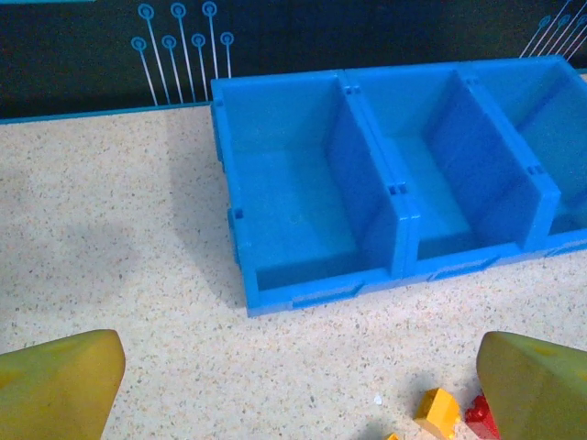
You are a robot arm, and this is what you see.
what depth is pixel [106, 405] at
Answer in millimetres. about 87 mm
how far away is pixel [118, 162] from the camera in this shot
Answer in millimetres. about 453 mm
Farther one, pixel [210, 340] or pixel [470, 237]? pixel [470, 237]
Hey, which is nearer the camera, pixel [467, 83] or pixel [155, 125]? pixel [467, 83]
